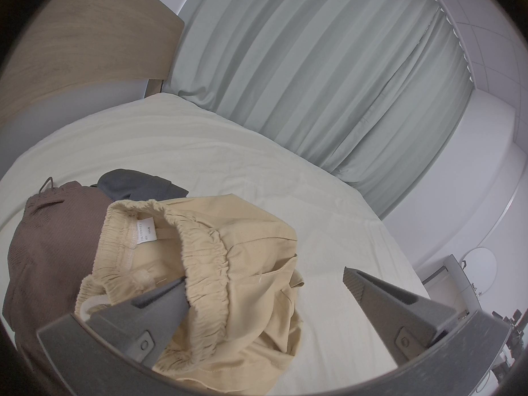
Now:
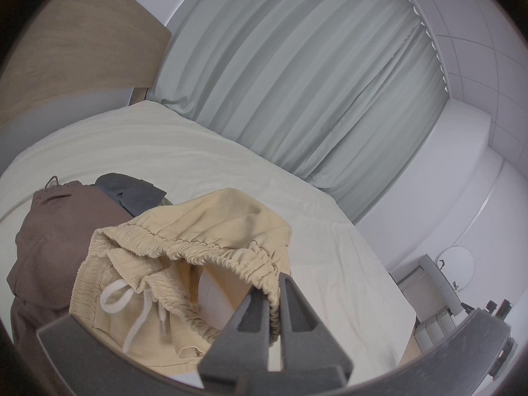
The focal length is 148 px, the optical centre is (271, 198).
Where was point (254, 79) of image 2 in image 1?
[276, 66]
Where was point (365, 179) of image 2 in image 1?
[394, 173]
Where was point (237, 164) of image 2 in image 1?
[264, 156]
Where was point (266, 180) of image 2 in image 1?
[296, 173]
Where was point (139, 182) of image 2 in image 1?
[153, 179]
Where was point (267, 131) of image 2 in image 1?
[292, 121]
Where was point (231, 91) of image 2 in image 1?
[253, 79]
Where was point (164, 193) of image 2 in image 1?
[185, 192]
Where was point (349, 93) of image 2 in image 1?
[377, 80]
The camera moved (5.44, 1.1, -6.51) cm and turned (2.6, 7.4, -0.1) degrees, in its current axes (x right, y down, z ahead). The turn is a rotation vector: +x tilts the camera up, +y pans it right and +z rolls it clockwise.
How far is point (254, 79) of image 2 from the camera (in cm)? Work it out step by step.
Same point in image 1: (276, 66)
Lens distortion: too large to triangulate
Depth ≈ 82.8 cm
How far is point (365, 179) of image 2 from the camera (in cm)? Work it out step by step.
Same point in image 1: (394, 173)
Lens distortion: too large to triangulate
Depth ≈ 161.1 cm
